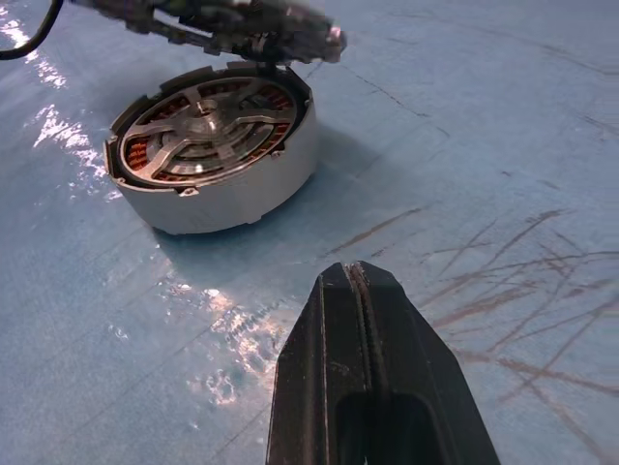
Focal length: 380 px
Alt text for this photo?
A round metal motor part with copper windings sits on a scuffed blue surface in front of a black gripper.
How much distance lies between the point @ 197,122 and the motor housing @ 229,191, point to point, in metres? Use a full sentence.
The segment joining the point @ 197,122 and the motor housing @ 229,191 has a length of 0.048 m.
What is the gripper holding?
Nothing visible
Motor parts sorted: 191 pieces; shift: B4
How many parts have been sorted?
191 pieces
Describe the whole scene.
A round, silvery motor part with copper-coloured windings rests on a shiny blue surface marked with brownish scuffs. A black gripper points in from the bottom edge. A blurry, dark object hangs into view at the top.
